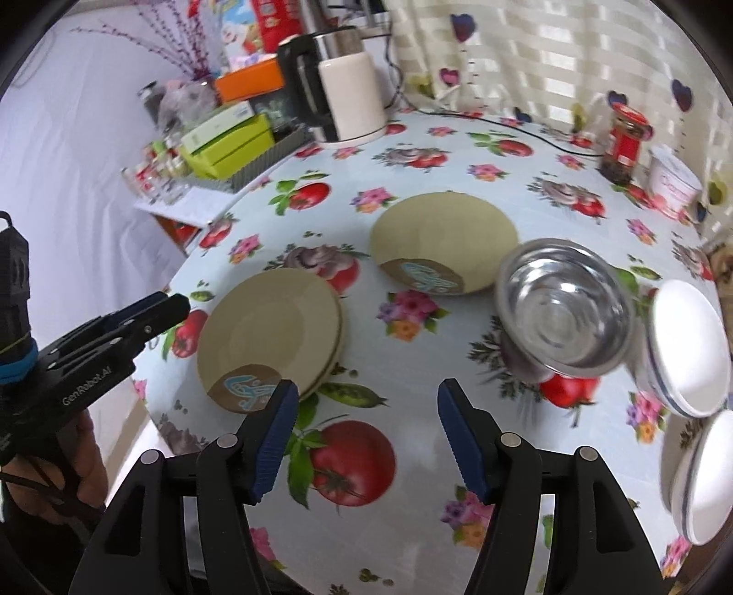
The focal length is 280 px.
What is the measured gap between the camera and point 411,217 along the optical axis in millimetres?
294

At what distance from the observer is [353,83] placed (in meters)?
0.362

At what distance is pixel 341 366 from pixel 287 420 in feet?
0.435

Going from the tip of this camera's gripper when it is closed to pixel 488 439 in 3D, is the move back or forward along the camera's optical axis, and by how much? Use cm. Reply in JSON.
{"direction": "back", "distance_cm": 5.4}

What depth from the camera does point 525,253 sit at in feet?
0.676

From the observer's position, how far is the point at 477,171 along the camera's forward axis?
1.120 feet

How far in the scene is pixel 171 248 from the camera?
955 mm

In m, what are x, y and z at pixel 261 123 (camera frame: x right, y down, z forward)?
(-0.210, -0.380, 0.447)

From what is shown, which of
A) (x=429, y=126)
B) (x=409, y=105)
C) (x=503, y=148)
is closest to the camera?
(x=503, y=148)

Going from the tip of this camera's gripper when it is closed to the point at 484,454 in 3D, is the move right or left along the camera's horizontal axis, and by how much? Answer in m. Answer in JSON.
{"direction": "right", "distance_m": 0.034}

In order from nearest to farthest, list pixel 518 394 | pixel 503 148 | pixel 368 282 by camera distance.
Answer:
pixel 518 394, pixel 368 282, pixel 503 148

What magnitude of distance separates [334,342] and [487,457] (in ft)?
0.570

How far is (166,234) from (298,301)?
1037 mm

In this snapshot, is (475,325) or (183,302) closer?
(183,302)

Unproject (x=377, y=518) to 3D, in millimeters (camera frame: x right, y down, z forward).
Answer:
(8, 146, 160)

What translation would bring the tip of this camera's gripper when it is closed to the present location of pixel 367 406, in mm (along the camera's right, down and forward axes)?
(0, 36, 80)

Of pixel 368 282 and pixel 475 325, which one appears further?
pixel 368 282

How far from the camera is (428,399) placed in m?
0.202

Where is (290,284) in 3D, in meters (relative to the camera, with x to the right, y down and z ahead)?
(-0.075, -0.027, 0.274)

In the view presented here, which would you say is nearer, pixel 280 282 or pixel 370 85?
pixel 280 282

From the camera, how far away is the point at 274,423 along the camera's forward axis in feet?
0.287

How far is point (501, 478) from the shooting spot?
0.062 m

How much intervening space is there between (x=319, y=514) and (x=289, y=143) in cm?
61.3

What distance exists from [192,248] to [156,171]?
355 millimetres

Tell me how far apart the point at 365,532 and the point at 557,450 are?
0.499ft

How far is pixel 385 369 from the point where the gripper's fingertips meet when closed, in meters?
0.095

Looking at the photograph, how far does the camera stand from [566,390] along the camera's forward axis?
6.88 inches
